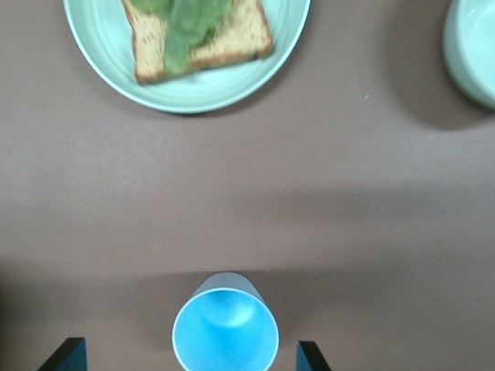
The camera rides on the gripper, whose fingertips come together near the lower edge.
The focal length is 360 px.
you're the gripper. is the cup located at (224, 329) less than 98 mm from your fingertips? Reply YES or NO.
NO
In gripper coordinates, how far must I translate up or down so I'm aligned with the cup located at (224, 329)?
down: 52 mm
